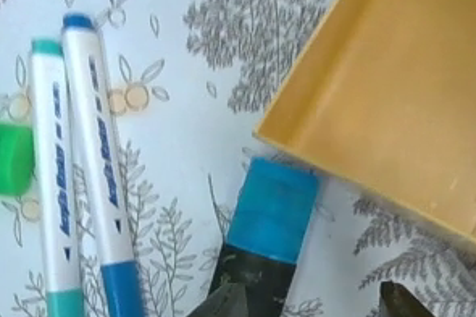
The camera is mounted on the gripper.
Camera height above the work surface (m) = 0.23
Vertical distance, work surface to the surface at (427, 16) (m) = 0.00
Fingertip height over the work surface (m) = 0.09
